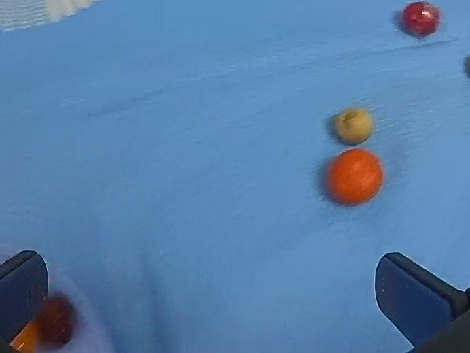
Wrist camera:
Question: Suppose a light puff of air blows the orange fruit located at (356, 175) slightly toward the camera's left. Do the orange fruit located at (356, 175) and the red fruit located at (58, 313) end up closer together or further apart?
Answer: Closer together.

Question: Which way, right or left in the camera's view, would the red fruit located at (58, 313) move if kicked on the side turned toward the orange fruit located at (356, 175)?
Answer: Left.

